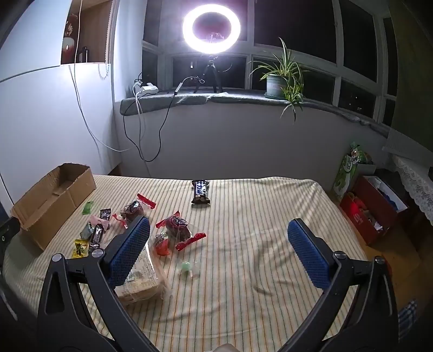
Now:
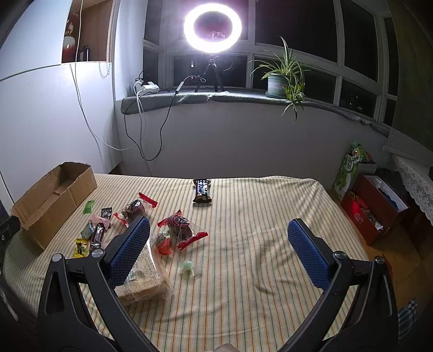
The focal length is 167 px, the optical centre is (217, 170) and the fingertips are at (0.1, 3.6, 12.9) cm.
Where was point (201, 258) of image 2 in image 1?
[199, 259]
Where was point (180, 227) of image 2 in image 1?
[178, 228]
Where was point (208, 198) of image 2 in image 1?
[207, 199]
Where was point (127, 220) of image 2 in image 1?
[126, 221]
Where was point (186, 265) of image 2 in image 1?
[184, 266]
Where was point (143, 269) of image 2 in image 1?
[141, 270]
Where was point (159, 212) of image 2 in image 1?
[158, 213]
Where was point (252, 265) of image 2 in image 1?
[251, 266]
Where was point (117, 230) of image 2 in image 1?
[116, 231]
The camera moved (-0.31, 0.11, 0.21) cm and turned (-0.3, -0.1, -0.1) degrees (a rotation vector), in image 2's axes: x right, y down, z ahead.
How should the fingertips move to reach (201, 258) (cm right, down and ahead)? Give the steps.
Match in image 1: (199, 259)
Lens distortion: too large to triangulate
Depth ≈ 23.2 cm
Right of the camera ≈ -2.5 cm
Down from the camera ≈ 13.5 cm
From the fingertips = (right, down, depth) − fingertips = (-2.5, 13.5, 23.2) − (0.1, 3.6, 12.9) = (-2.6, 9.9, 10.3) cm
Is that point where the fingertips would close? no
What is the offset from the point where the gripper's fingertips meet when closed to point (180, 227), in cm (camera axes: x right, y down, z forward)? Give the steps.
Match in image 1: (178, 228)
Lens distortion: small
Corrected for the turn = (178, 228) rotated by (0.3, 0.1, 0.1) degrees = (178, 227)
Parallax in x = 178 − 180 = -2 px, too small to triangulate
Depth ≈ 25.0 cm
Right of the camera ≈ -5.9 cm
Down from the camera ≈ 9.0 cm
From the fingertips = (right, down, depth) − fingertips = (-5.9, 9.0, 25.0) − (0.1, 3.6, 12.9) = (-6.0, 5.4, 12.1) cm
Is that point where the fingertips would close? no
